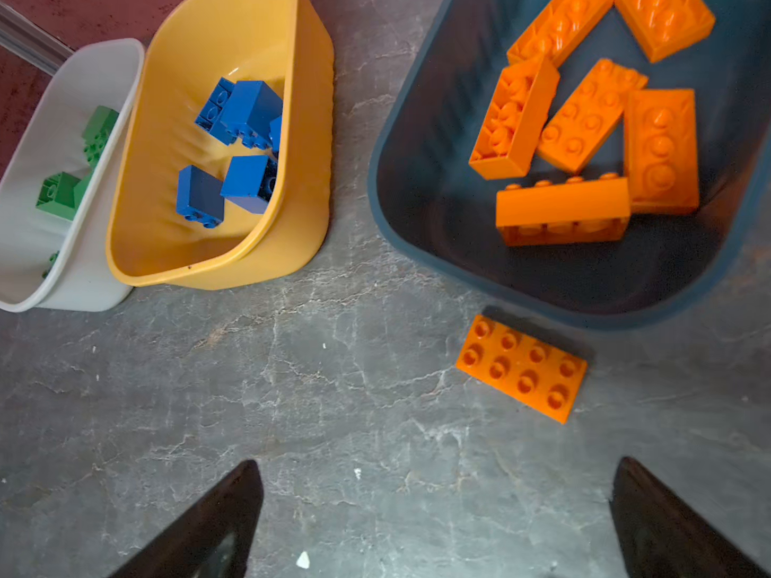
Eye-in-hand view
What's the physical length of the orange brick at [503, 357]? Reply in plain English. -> 6.3 centimetres.
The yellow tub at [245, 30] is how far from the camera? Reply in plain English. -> I'd estimate 33.0 centimetres.
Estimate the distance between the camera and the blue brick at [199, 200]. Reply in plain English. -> That's 29.9 centimetres.
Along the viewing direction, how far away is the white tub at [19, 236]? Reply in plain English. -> Looks like 36.3 centimetres.
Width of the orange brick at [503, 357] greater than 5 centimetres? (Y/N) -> N
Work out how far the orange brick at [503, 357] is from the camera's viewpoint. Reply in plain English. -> 19.7 centimetres.
